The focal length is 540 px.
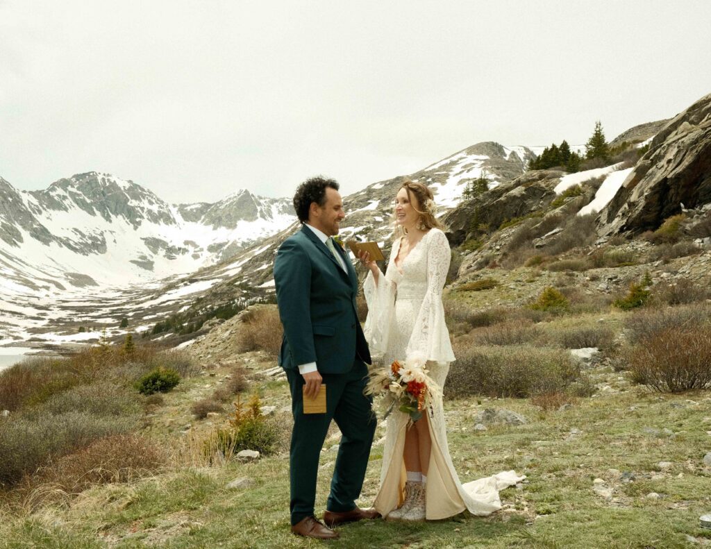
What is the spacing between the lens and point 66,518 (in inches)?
176

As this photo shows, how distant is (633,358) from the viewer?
7.77 m

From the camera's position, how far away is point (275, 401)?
11.6 metres

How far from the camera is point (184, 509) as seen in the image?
4.42 meters

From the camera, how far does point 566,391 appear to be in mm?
8086

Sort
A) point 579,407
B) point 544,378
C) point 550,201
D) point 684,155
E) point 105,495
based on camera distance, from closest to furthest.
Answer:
point 105,495 < point 579,407 < point 544,378 < point 684,155 < point 550,201

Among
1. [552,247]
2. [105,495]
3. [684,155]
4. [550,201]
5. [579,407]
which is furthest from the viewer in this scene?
[550,201]

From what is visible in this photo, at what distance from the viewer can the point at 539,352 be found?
9609 mm

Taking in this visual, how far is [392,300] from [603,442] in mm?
2778

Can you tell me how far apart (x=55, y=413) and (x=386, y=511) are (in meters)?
10.5

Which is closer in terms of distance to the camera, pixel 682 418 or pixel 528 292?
pixel 682 418

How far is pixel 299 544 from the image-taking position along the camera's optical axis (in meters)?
3.17

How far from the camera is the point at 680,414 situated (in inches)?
226

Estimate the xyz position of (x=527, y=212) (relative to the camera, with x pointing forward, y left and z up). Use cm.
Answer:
(3562, -1142, 415)

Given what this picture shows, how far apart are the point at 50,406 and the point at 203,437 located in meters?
6.15

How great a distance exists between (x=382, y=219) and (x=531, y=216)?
43.6 metres

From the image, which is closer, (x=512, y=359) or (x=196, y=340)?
(x=512, y=359)

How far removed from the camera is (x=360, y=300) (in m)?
21.3

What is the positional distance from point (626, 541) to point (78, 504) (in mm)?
4612

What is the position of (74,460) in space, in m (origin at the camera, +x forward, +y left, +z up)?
(6.85, 3.59, -2.38)

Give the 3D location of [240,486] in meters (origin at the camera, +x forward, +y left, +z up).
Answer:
(5.15, 1.10, -2.03)

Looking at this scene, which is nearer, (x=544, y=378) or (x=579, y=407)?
(x=579, y=407)

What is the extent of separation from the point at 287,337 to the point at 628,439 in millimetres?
3712
